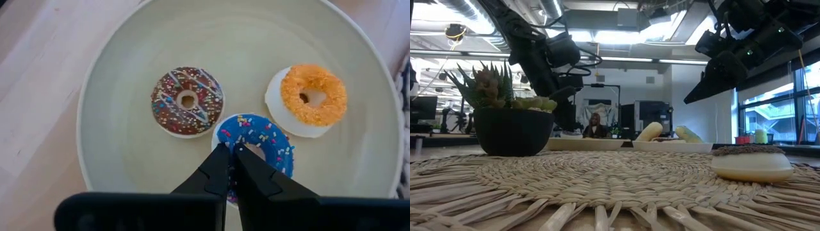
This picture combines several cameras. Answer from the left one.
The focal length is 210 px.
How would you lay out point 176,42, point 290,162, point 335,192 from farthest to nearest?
point 176,42
point 335,192
point 290,162

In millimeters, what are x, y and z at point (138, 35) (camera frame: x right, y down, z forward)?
(-48, -56, 142)

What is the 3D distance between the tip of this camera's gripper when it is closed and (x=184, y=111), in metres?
0.038

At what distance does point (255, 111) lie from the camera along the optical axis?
0.474ft

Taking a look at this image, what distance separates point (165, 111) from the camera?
128 millimetres

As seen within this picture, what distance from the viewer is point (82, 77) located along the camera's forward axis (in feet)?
0.502

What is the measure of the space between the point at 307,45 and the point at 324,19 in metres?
0.019

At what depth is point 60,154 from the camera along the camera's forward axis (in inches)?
5.57

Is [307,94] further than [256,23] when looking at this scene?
No

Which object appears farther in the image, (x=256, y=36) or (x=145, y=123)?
(x=256, y=36)

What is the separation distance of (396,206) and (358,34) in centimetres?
14.3

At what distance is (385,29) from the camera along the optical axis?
16.4 cm

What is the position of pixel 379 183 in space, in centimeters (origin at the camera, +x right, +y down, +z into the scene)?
(10.0, 3.9, 12.0)

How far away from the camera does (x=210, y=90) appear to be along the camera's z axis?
0.431ft

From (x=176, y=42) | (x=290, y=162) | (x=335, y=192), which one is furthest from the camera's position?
(x=176, y=42)

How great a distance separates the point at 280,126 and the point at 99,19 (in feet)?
0.524

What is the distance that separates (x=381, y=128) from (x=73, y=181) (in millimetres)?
202

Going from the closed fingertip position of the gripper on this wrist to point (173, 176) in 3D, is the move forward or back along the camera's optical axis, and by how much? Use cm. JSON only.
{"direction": "forward", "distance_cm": 2.3}

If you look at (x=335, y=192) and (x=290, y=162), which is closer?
(x=290, y=162)

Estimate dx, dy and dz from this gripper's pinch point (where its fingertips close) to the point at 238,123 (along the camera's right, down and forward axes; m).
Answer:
(0.007, -0.016, 0.000)

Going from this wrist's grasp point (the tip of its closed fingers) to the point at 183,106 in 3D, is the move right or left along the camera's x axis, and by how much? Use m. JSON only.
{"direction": "left", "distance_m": 0.025}

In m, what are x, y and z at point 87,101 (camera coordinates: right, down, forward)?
(-0.073, -0.010, 0.127)

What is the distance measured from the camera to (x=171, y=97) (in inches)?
5.14

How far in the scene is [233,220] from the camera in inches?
4.97

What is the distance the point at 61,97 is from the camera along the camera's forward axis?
150 millimetres
